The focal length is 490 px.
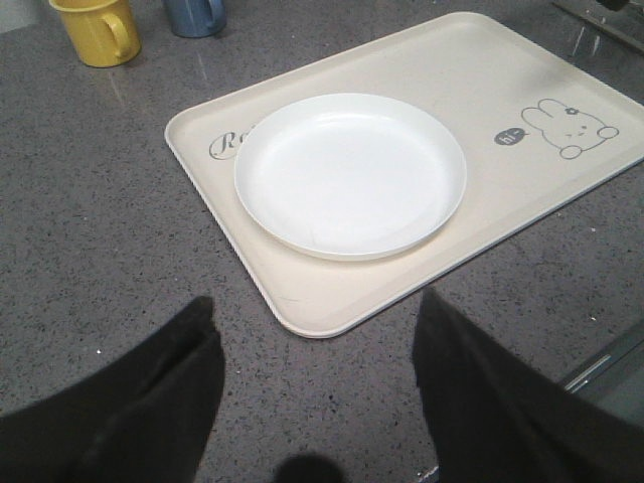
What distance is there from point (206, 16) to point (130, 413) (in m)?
0.538

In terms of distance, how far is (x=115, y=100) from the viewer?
0.488m

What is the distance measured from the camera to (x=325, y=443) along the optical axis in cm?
27.3

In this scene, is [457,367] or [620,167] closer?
[457,367]

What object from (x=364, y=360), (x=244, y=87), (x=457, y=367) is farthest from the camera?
(x=244, y=87)

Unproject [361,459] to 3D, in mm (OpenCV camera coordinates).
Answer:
(21, 129, 268)

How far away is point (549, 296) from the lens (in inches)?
12.88

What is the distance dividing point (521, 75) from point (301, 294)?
0.320 meters

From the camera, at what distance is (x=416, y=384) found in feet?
0.956

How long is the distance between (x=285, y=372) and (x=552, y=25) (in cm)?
47.8

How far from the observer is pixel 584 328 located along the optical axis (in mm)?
312

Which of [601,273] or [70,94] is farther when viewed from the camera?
[70,94]

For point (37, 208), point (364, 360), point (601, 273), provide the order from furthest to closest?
point (37, 208)
point (601, 273)
point (364, 360)

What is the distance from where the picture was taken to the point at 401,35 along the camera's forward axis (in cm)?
53.0

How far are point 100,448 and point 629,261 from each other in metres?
0.368

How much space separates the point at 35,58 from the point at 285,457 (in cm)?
50.4

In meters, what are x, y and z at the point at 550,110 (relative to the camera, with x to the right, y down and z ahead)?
(0.206, -0.098, 0.449)

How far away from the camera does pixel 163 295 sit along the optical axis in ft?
1.114

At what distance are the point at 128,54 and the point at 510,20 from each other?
418mm

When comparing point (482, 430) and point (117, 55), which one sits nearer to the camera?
point (482, 430)

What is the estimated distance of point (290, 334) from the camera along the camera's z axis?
316mm

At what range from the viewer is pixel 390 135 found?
436mm

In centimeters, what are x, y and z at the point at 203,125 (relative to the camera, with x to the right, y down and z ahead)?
(-11.0, -8.7, 45.6)
